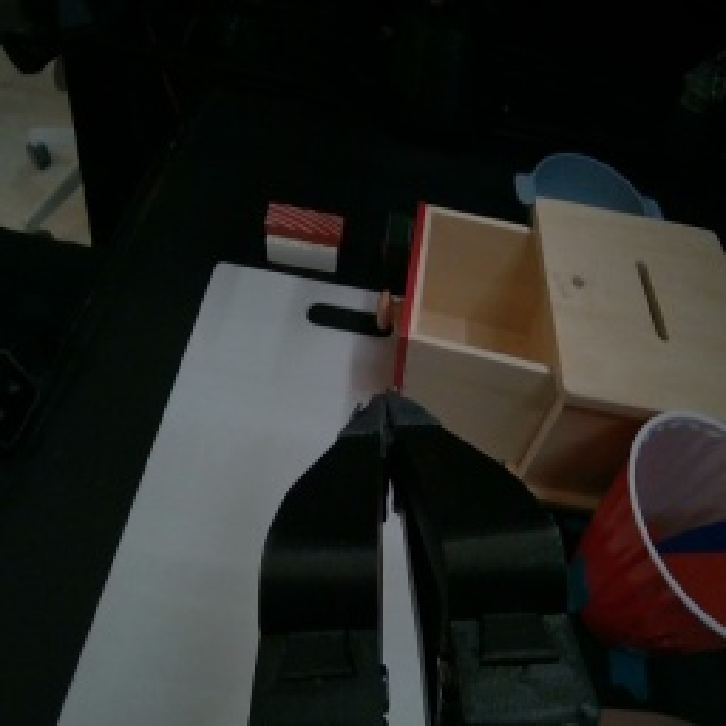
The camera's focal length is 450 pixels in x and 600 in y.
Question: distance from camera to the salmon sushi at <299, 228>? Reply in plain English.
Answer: It's about 43.3 centimetres away.

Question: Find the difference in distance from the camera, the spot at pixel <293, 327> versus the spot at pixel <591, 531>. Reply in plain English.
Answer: Around 12.5 centimetres, I think.

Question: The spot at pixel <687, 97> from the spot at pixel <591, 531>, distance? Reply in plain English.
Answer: Around 52.6 centimetres, point to point.

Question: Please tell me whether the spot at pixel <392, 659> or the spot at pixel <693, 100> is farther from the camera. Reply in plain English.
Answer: the spot at pixel <693, 100>

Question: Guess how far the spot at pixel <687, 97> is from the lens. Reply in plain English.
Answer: Roughly 57.7 centimetres.

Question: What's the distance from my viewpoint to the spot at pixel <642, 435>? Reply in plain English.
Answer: Close to 24.8 centimetres.

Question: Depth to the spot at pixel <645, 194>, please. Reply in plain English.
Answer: Its depth is about 54.6 centimetres.

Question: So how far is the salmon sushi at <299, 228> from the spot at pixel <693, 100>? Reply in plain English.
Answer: approx 53.7 centimetres

